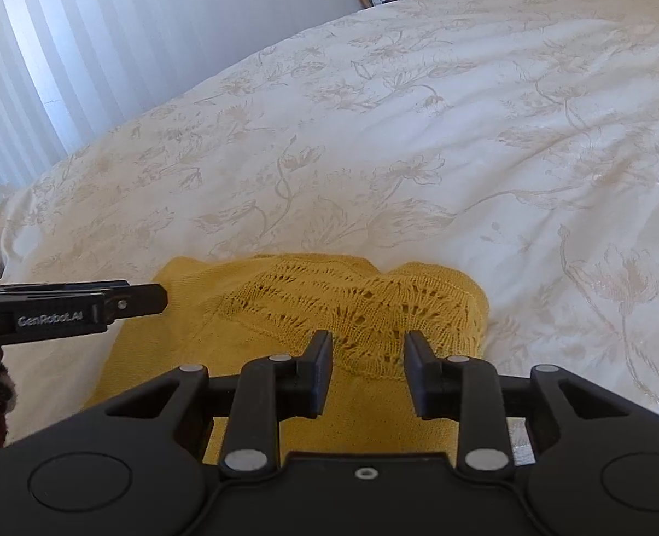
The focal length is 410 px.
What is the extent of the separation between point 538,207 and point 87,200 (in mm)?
584

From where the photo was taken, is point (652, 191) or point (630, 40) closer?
point (652, 191)

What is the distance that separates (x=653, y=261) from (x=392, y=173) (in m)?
0.21

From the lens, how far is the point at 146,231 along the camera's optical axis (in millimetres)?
389

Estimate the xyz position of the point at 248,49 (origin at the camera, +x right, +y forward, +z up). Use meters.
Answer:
(-0.328, 1.385, 0.832)

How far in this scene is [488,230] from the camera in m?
0.24

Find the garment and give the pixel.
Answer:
(310, 320)

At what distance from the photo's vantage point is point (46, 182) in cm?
63.2

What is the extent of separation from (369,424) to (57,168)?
30.67 inches

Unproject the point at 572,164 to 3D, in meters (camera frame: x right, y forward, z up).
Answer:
(0.179, 0.256, 0.076)

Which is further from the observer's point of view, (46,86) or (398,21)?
(46,86)

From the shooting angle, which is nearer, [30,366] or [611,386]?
[611,386]

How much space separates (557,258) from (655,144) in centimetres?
17.1

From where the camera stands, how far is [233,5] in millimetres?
1272

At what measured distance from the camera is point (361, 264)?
233 mm

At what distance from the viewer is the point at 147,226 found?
0.40m

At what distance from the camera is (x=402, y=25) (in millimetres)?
677

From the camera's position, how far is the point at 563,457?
52mm
